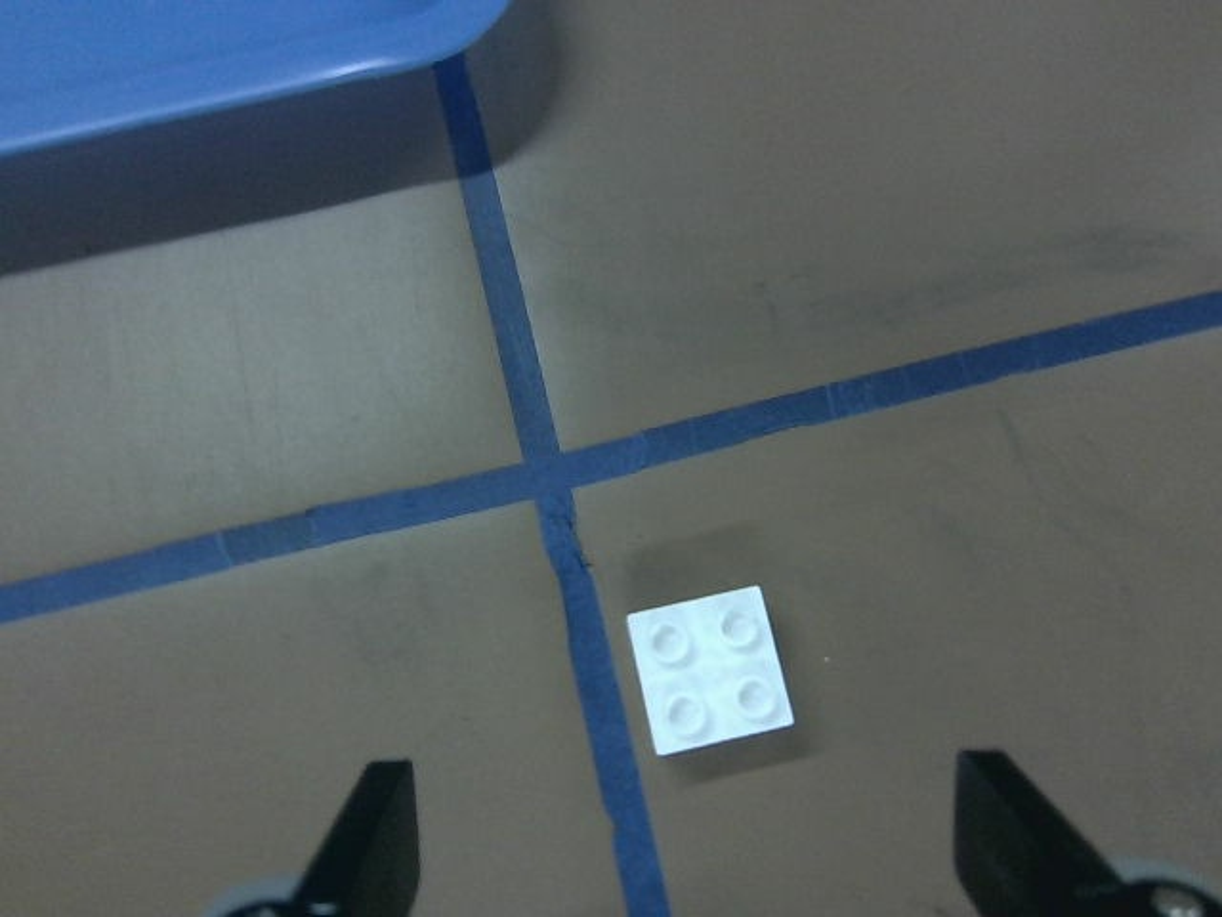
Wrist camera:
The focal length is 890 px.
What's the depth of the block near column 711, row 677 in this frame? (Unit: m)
It's about 0.203 m away.
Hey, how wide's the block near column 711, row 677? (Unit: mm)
Around 32 mm across.
